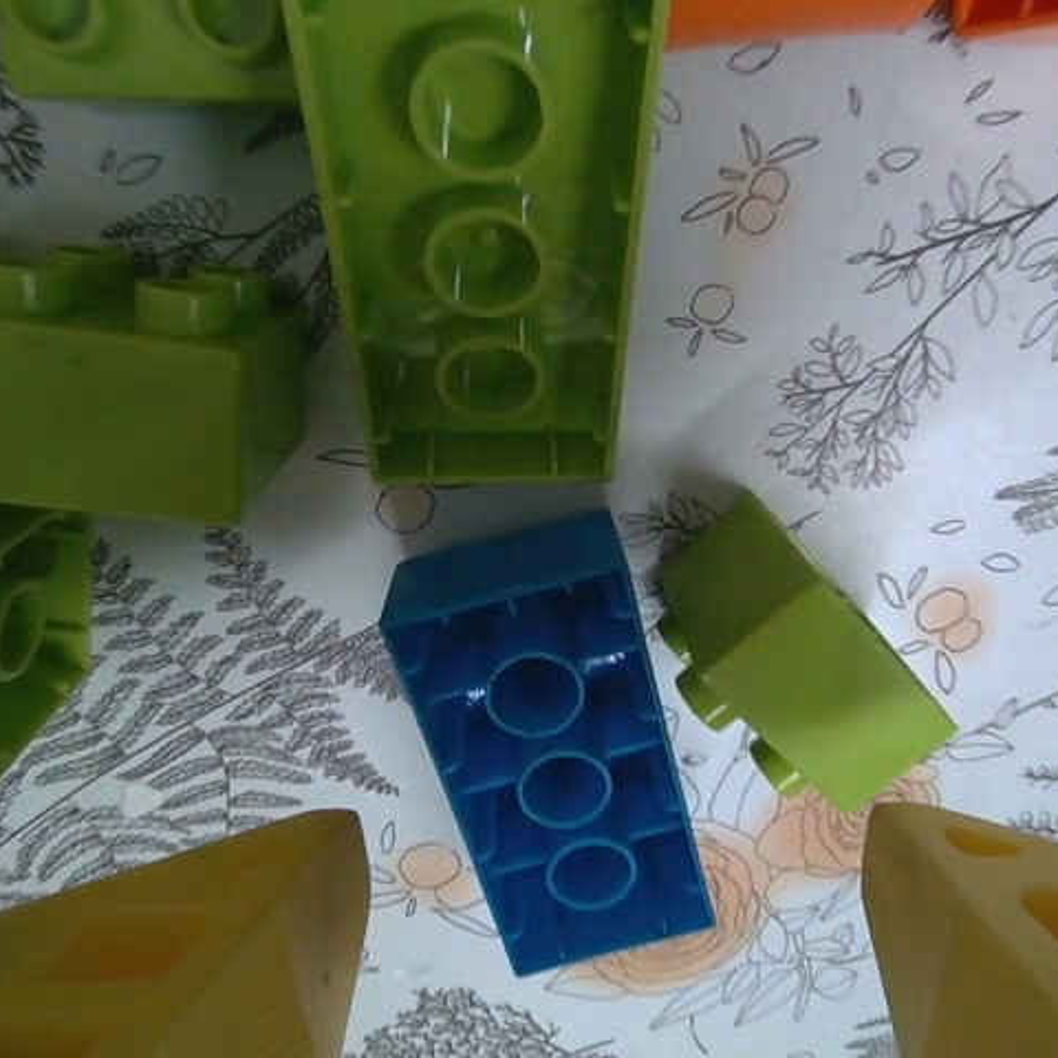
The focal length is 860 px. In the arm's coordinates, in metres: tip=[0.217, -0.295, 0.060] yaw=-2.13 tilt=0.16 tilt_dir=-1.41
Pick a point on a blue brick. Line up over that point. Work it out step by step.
Blue brick: at (512, 633)
Where the gripper would land: (593, 724)
Offset right in the image ≈ -0.010 m
Offset up in the image ≈ 0.015 m
Image right, in the arm's axes = (cos(yaw), sin(yaw)) = (cos(-2.13), sin(-2.13)) = (-0.531, -0.848)
Image up, in the arm's axes = (-sin(yaw), cos(yaw)) = (0.848, -0.531)
Move = offset right × image right + offset up × image up = -0.010 × (-0.531, -0.848) + 0.015 × (0.848, -0.531) = (0.018, 0.001) m
New position = tip + move = (0.217, -0.295) + (0.018, 0.001) = (0.235, -0.294) m
Length of the move = √(0.018² + 0.001²) = 0.018 m
Lined up to begin with (within 0.02 m)? 0.018 < 0.02, so yes
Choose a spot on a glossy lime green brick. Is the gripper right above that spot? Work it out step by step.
Glossy lime green brick: at (785, 660)
Where the gripper would land: (593, 724)
Offset right in the image ≈ 0.023 m
Offset up in the image ≈ 0.014 m
Image right, in the arm's axes = (cos(yaw), sin(yaw)) = (cos(-2.13), sin(-2.13)) = (-0.531, -0.848)
Image up, in the arm's axes = (-sin(yaw), cos(yaw)) = (0.848, -0.531)
Move = offset right × image right + offset up × image up = 0.023 × (-0.531, -0.848) + 0.014 × (0.848, -0.531) = (0.000, -0.027) m
New position = tip + move = (0.217, -0.295) + (0.000, -0.027) = (0.217, -0.322) m
Length of the move = √(0.000² + (-0.027)²) = 0.027 m
Lined up (within 0.02 m)? 0.027 ≥ 0.02, so no
